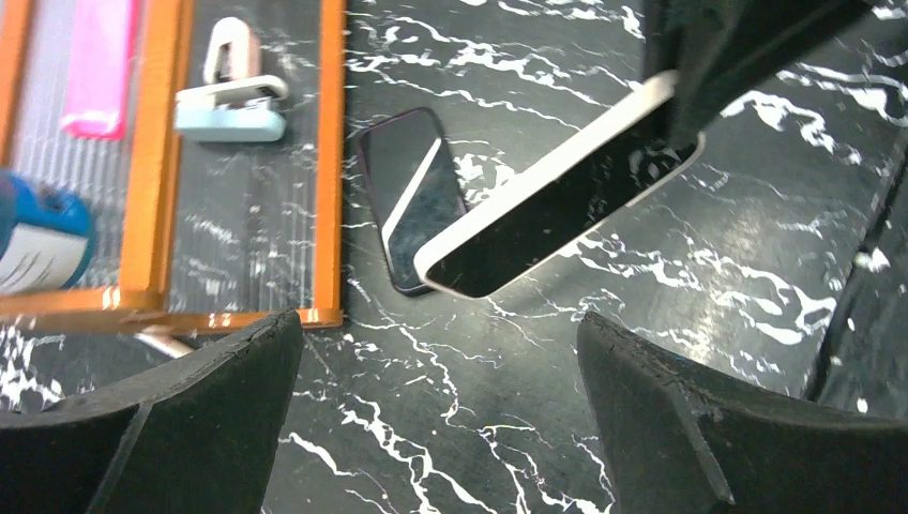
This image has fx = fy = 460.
Left or right: which way must the jaws travel to line up with the case seen at <557, 193>?
Answer:
right
how much further forward from the gripper tips to the case seen at <557, 193>
Answer:
3.0 in
Does the end effector need a leftward or rightward shift to align with the dark phone seen at <412, 198>?
Answer:
left
Let me know the depth of the dark phone seen at <412, 198>.
Answer:
14.8 in
